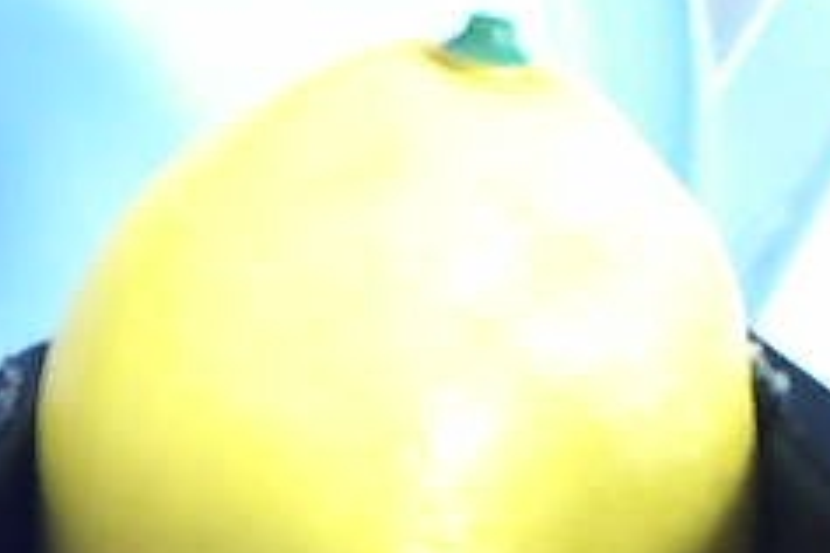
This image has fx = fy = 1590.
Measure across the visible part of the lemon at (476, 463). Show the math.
True size ≈ 4.9 cm
Endpoints: (43, 463), (751, 463)
Size in pixels = 751 - 43 = 708 px
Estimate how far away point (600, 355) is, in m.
0.101
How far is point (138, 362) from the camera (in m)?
0.104
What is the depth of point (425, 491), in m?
0.096
